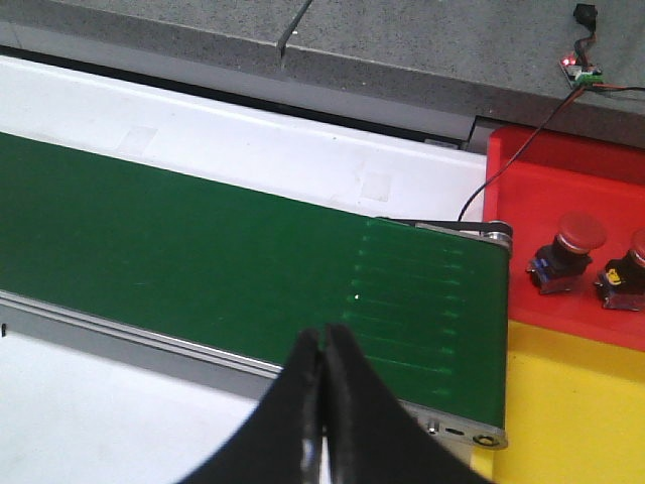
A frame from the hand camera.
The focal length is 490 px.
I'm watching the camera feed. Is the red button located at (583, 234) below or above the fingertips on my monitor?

Above.

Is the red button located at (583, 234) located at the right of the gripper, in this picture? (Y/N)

Y.

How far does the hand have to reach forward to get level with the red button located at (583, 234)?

About 27.2 centimetres.

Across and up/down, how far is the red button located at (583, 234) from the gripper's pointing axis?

21.0 centimetres to the right; 7.2 centimetres down.

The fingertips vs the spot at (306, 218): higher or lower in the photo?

Lower.

